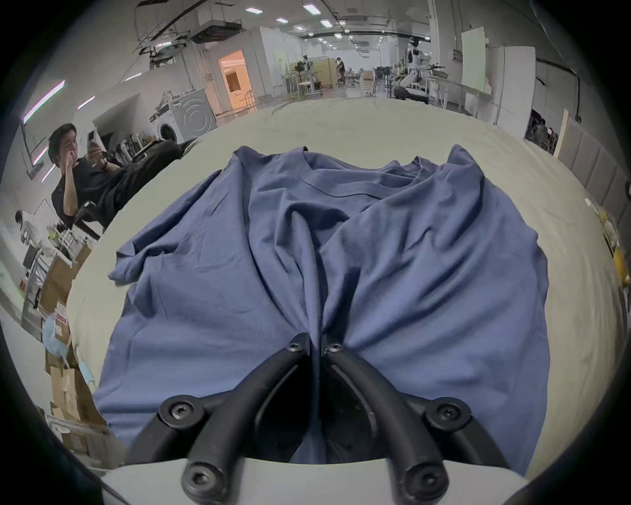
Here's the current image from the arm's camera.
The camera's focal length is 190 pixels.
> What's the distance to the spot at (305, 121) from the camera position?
Maybe 44.1 cm.
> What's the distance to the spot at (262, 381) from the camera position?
Maybe 6.3 cm.
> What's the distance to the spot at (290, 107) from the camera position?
Maybe 66.4 cm.
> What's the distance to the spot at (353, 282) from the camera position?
Maybe 12.2 cm.
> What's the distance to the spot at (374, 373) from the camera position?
Maybe 6.7 cm.
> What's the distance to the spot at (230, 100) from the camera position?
Maybe 474.2 cm.
